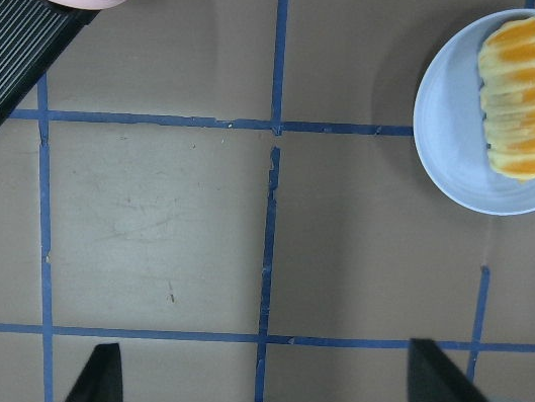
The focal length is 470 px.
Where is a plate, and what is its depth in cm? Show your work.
Pixel: (447, 118)
Edges: (479, 19), (479, 211)
Size in the image = 211 - 19 = 192 px
Physical size ≈ 18.8 cm
Distance from the camera = focal length * physical size / size in the image = 470 * 18.8 / 192 = 46.0 cm
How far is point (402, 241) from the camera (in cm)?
51.5
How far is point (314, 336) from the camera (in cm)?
53.8
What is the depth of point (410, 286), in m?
0.525
